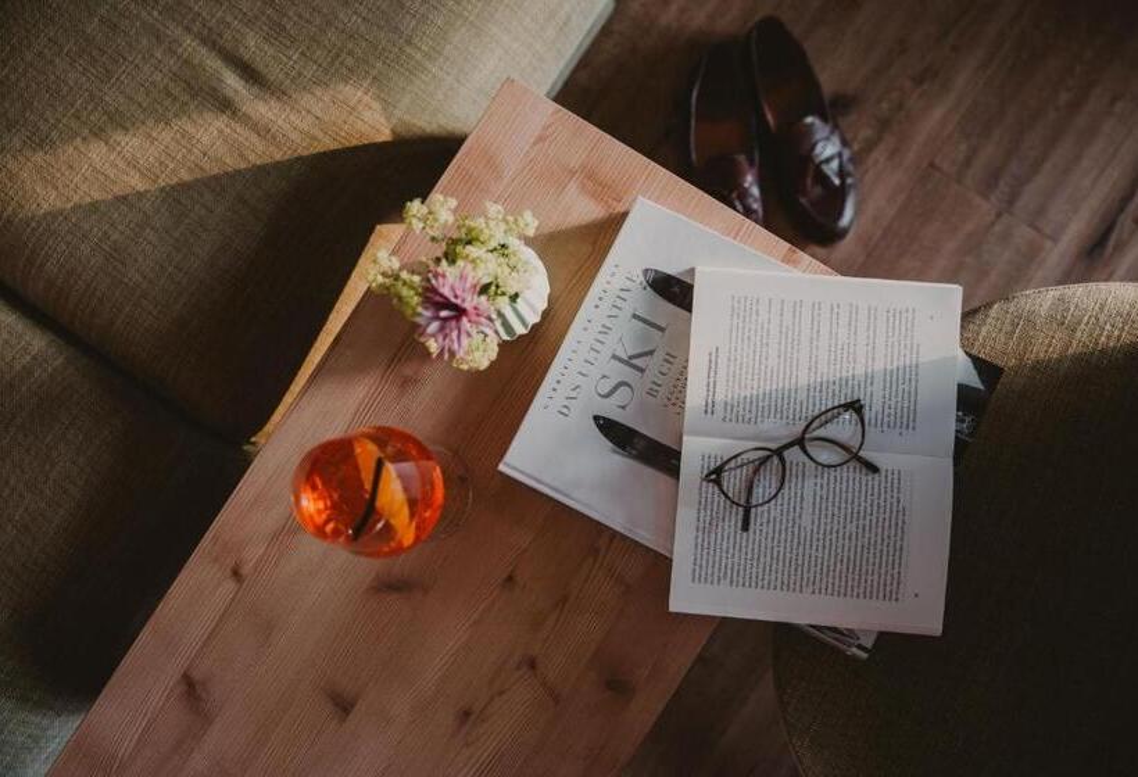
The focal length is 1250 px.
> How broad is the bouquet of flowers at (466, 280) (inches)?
5.0 inches, roughly.
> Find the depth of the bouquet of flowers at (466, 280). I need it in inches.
That's 36.5 inches.
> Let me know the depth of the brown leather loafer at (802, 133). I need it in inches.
The brown leather loafer at (802, 133) sits about 58.3 inches away.
